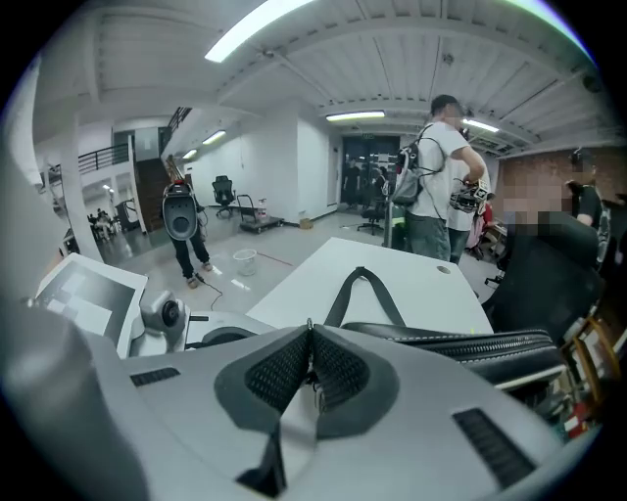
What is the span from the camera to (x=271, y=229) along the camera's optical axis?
3.118 metres

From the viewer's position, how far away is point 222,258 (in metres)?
2.028

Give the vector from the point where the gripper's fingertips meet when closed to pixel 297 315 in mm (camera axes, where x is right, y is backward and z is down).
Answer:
(-27, -203, 84)

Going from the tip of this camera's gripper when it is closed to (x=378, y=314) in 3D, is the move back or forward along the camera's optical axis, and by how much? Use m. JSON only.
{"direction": "forward", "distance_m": 0.200}

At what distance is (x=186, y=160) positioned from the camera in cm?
423.8

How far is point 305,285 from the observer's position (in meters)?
0.405

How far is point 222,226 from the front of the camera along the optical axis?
10.577ft

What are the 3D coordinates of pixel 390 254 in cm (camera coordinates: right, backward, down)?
(32.0, -57.0, 0.6)

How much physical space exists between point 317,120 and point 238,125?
2087 millimetres

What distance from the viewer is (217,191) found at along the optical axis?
125.47 inches

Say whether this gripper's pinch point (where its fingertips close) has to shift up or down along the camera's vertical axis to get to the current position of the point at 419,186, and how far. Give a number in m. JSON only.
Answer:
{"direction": "up", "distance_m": 0.427}

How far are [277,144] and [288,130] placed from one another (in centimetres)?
37.9

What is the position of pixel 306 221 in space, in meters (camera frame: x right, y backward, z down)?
(-0.149, -3.154, -0.689)

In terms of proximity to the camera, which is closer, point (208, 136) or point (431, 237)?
point (431, 237)

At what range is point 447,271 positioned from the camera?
447 mm

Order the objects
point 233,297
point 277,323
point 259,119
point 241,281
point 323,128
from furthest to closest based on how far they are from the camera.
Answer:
1. point 323,128
2. point 259,119
3. point 241,281
4. point 233,297
5. point 277,323

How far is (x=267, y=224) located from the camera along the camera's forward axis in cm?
300.5

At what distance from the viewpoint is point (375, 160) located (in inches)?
146.47

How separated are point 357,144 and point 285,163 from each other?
253.6 centimetres

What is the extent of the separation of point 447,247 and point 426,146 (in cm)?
57.5

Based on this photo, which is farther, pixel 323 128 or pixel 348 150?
pixel 348 150

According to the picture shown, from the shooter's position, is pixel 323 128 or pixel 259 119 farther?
pixel 323 128

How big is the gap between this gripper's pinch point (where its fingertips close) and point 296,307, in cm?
23.8

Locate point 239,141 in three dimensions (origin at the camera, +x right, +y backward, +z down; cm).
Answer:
(-193.7, -311.4, -296.2)

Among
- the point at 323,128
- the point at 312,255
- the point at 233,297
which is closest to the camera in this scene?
the point at 312,255

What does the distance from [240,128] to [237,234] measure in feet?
9.437

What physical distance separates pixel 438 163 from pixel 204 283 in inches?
93.75
